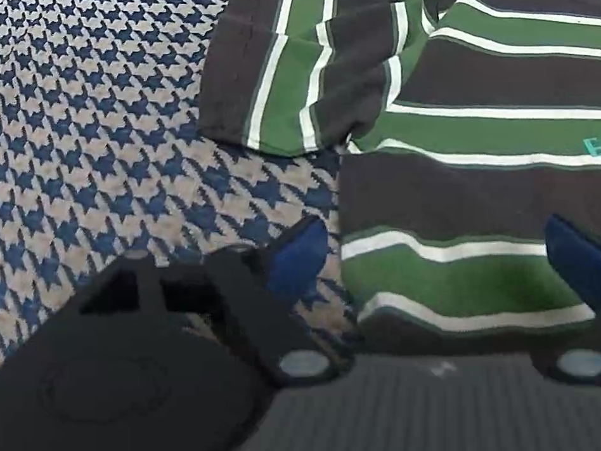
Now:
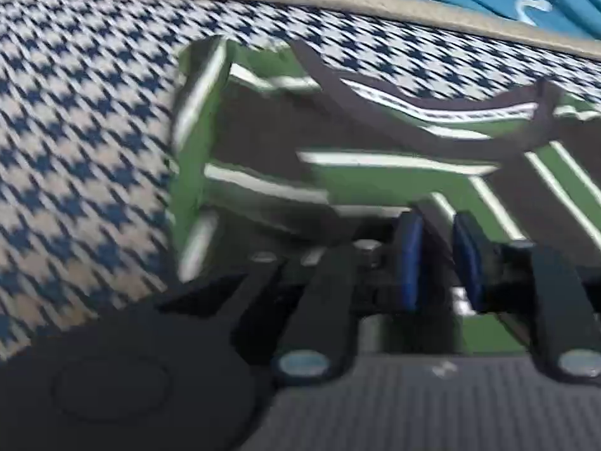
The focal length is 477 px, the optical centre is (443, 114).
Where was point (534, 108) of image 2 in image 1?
out of view
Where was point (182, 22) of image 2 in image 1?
out of view
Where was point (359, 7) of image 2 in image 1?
out of view
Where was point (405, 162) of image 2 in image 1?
out of view
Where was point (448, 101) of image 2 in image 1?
out of view
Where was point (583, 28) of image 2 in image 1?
out of view
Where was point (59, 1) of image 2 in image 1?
out of view
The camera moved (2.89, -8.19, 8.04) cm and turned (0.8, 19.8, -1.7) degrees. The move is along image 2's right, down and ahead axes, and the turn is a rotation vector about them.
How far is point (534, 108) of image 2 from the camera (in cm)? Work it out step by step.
Match in image 1: out of view, so can't triangulate
Estimated depth ≈ 33.5 cm
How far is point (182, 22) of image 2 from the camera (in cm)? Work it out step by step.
Match in image 1: out of view, so can't triangulate
Estimated depth ≈ 28.3 cm
